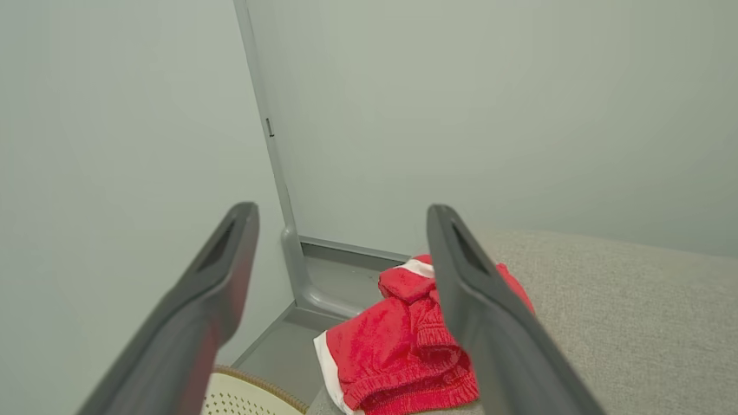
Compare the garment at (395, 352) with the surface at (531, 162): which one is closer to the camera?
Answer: garment at (395, 352)
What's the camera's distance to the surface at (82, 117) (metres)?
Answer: 0.456
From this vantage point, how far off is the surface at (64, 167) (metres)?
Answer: 0.450
